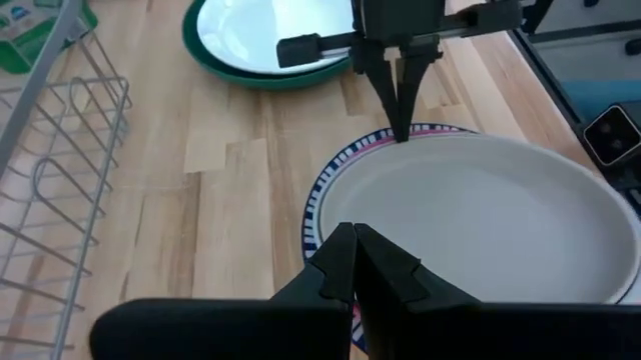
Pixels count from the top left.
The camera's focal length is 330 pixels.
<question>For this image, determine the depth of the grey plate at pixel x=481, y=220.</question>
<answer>10.4 inches</answer>
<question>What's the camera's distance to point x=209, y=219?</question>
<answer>12.0 inches</answer>
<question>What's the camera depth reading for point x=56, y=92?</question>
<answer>15.7 inches</answer>
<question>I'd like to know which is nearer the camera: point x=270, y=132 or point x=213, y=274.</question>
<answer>Point x=213, y=274</answer>
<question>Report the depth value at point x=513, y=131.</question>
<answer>13.3 inches</answer>
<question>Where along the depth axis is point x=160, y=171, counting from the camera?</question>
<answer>13.3 inches</answer>
